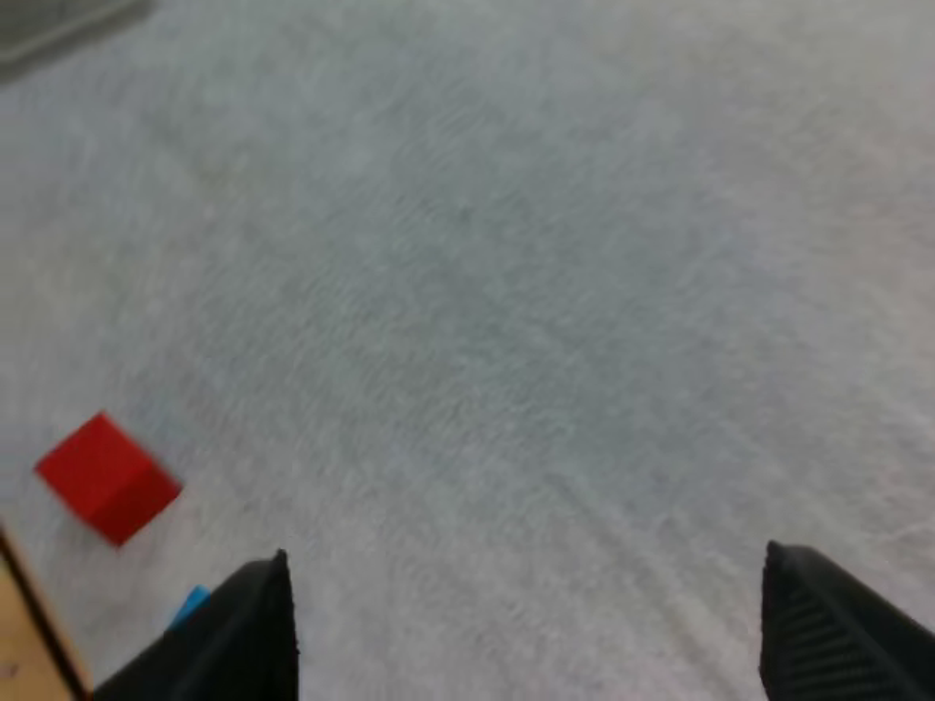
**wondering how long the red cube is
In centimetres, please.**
5 cm

